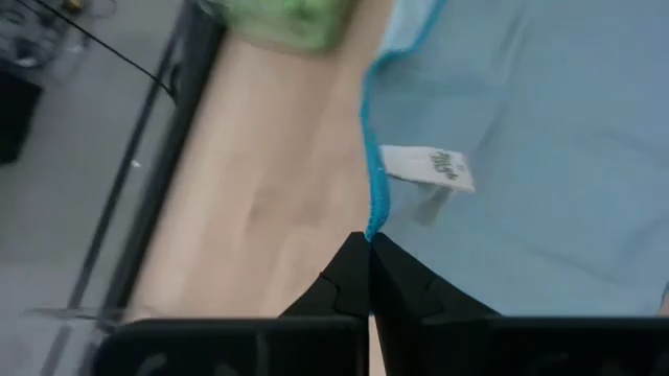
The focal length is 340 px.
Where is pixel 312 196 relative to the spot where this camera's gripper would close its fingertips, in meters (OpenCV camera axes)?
(-0.036, -0.014, 0.232)

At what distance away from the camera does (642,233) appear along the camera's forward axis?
252 millimetres

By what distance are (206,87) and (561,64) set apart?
0.38m

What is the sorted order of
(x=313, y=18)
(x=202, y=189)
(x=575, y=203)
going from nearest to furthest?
(x=575, y=203), (x=313, y=18), (x=202, y=189)

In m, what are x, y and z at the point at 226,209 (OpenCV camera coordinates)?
(-0.122, 0.020, 0.370)

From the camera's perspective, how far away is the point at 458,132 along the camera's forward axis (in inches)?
12.19

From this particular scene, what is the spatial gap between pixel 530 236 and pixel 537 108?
112mm

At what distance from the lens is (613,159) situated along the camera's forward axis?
0.877 ft

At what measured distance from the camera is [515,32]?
31.1 cm

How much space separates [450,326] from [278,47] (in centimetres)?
40.0

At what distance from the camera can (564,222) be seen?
0.27 m

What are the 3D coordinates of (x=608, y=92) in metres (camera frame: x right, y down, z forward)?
(0.225, -0.082, 0.277)

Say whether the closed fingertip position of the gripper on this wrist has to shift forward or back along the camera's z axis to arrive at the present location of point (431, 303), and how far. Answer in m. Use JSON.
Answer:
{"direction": "back", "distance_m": 0.047}

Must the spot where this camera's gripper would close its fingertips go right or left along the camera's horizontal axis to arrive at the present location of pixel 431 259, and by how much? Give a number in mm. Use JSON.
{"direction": "right", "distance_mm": 72}

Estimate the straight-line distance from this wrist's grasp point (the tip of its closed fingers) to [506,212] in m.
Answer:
0.22

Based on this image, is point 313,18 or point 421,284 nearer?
point 421,284

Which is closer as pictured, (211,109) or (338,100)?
(338,100)

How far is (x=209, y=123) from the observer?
0.40 meters

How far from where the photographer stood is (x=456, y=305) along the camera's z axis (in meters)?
0.06

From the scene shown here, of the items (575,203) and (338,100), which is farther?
(338,100)

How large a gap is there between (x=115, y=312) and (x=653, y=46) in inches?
22.75

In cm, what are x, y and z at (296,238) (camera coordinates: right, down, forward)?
(-4.1, 4.7, 33.8)

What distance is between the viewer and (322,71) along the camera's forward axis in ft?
1.20

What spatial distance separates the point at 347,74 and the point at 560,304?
283 mm

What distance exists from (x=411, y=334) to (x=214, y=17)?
0.45m

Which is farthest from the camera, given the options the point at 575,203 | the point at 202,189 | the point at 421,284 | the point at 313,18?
the point at 202,189

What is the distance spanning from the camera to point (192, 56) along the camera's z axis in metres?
0.41
